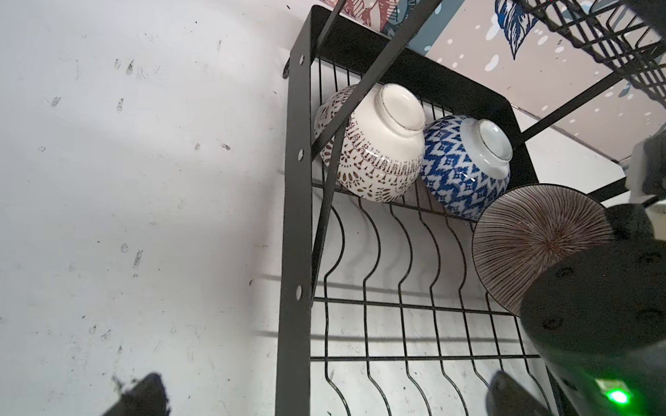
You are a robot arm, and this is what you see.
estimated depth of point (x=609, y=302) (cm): 12
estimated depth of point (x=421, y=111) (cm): 29
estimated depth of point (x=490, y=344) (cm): 34
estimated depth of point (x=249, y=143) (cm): 30
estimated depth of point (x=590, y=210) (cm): 28
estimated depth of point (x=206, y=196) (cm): 26
